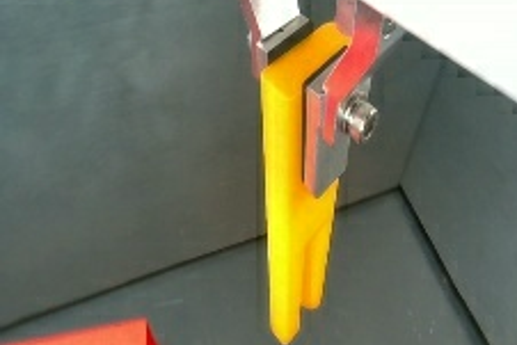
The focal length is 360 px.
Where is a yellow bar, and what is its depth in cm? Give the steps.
Pixel: (300, 222)
Opposite edges: (286, 344), (305, 40)
Apparent size = √((305 − 286)² + (344 − 40)²) = 305 px
Actual size ≈ 15.9 cm
Depth = focal length × actual size ÷ apparent size = 360 × 15.9 ÷ 305 = 18.8 cm
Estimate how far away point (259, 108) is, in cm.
36.5
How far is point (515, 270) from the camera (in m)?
0.34
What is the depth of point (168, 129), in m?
0.34
